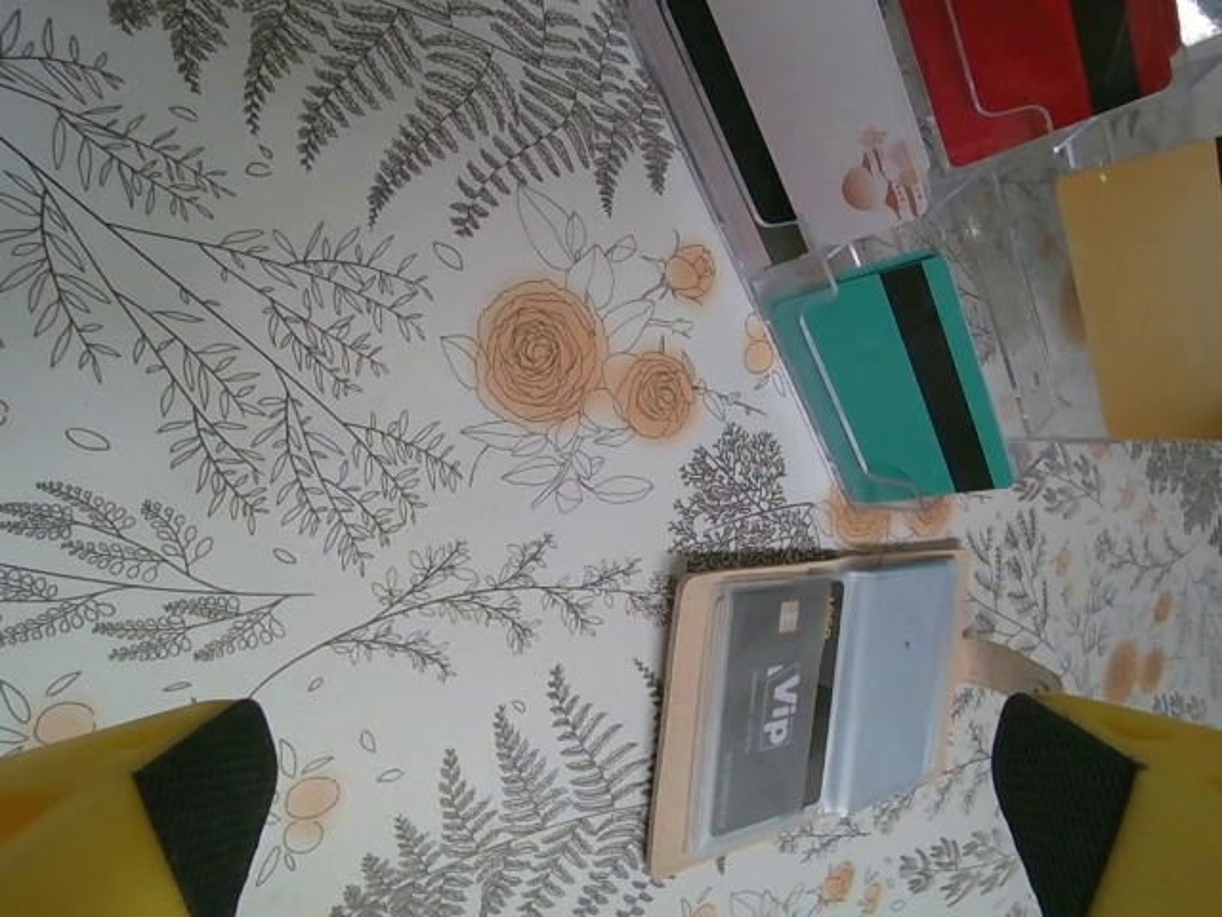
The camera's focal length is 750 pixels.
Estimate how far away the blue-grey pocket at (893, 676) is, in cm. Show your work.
Actual size: about 9.8 cm
Endpoints: (880, 802), (905, 564)
Apparent size = sqrt((905 - 880)^2 + (802 - 564)^2) = 239 px
Distance from the camera = focal length * actual size / apparent size = 750 * 9.8 / 239 = 30.8 cm
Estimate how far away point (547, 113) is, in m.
0.200
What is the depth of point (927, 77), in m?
0.206
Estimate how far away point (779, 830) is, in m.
0.270
